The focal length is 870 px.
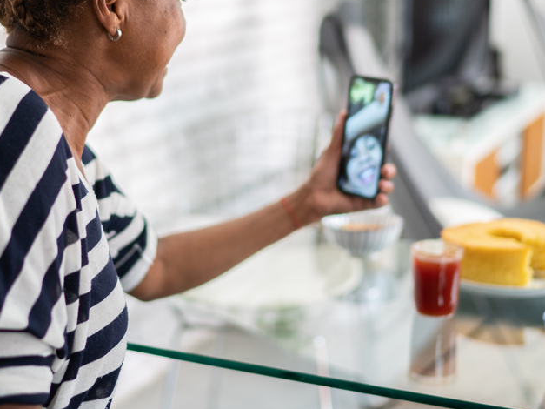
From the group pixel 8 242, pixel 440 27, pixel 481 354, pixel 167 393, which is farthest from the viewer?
pixel 440 27

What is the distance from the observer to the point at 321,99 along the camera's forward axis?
348cm

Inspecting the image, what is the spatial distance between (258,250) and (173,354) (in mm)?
255

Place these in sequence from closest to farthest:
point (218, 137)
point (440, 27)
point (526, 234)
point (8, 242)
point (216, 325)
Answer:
1. point (8, 242)
2. point (526, 234)
3. point (216, 325)
4. point (218, 137)
5. point (440, 27)

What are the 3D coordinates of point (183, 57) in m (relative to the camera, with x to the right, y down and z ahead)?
(-0.27, -0.44, 2.57)

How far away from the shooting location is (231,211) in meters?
2.87

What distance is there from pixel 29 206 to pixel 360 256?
818mm

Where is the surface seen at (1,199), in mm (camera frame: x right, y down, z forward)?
(-248, -4, 782)

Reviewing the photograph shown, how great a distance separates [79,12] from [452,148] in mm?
2414

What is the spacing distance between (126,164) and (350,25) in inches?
30.8

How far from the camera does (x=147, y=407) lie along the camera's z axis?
2479 mm

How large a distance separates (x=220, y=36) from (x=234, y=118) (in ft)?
0.99

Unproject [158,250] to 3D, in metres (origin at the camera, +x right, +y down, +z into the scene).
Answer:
(-0.17, 0.07, 1.33)

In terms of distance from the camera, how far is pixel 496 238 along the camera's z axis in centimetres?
140

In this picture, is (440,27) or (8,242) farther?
(440,27)

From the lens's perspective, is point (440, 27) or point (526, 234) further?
point (440, 27)

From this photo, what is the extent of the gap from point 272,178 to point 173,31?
2.10 metres

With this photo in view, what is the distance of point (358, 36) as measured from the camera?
258 centimetres

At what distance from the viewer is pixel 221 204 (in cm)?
287

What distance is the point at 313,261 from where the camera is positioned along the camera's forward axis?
1.68 metres

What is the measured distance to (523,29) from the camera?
17.0 feet

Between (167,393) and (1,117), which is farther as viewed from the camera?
(167,393)

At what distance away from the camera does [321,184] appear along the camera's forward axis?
4.47 ft
